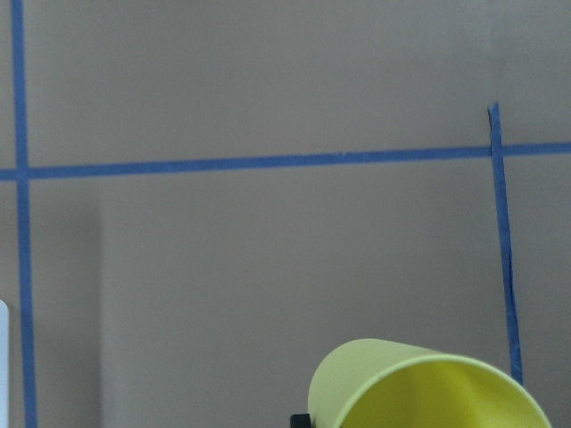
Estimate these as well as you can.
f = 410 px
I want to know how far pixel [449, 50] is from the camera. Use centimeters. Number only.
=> 36.0
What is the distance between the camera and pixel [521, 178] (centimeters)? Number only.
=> 35.6
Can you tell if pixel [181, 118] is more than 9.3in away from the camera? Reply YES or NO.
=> YES.
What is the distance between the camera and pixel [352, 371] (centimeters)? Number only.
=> 18.1
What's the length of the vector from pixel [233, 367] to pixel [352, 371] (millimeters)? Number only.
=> 182
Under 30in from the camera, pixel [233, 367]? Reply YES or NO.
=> YES.
